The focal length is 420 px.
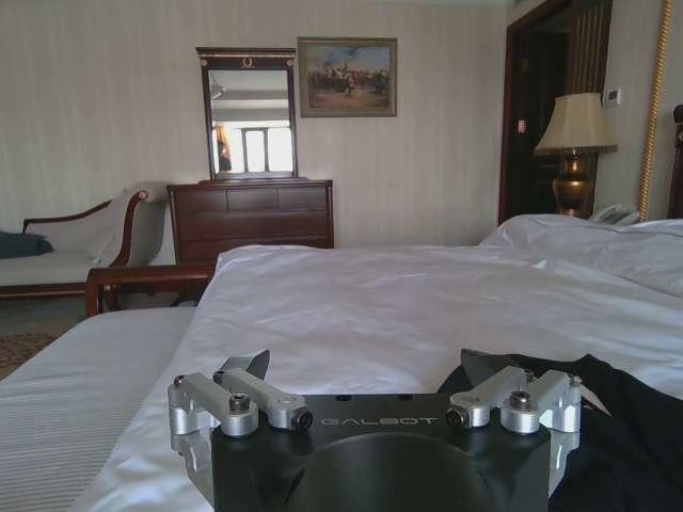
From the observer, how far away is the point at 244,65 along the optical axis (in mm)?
3136

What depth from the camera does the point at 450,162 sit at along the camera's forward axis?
11.763 feet

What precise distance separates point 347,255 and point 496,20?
3041 mm

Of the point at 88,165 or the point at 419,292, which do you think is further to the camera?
the point at 88,165

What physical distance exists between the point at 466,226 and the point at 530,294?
288.9 centimetres

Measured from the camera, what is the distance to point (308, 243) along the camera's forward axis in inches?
121.61

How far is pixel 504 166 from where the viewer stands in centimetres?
356.1

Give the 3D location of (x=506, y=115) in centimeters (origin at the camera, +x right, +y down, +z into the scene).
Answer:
(136.1, -123.4, 349.4)

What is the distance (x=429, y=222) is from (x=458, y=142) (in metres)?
0.716

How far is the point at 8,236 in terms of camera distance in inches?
114.53

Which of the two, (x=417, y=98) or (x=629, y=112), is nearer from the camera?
(x=629, y=112)

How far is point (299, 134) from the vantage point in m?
3.354

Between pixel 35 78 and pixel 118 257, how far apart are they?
156.3cm

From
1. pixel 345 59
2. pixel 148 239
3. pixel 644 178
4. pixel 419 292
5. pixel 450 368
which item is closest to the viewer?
pixel 450 368

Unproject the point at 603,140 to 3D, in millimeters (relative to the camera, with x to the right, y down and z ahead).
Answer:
(1410, -668, 2261)

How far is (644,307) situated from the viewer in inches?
32.60

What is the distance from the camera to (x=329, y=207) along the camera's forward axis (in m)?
3.053

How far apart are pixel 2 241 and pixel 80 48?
148.1 centimetres

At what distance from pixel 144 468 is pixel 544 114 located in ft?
12.396

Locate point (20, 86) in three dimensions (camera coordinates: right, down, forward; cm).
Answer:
(-232.2, -127.2, 300.0)

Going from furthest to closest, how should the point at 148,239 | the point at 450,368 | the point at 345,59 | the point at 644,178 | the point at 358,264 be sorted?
the point at 345,59 → the point at 148,239 → the point at 644,178 → the point at 358,264 → the point at 450,368

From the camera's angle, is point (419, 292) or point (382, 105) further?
point (382, 105)

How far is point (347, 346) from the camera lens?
26.21 inches
